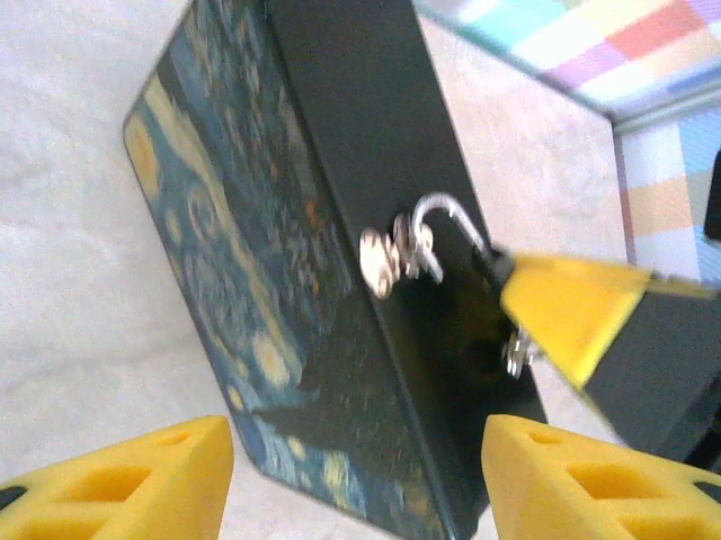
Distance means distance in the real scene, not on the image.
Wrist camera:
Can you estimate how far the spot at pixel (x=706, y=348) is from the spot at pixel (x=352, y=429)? 12.9 centimeters.
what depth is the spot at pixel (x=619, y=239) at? 70.3 centimeters.
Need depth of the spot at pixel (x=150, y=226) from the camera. 28.3 centimeters.
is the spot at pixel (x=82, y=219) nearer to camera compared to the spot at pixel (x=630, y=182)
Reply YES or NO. YES.
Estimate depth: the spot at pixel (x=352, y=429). 19.1 centimeters.
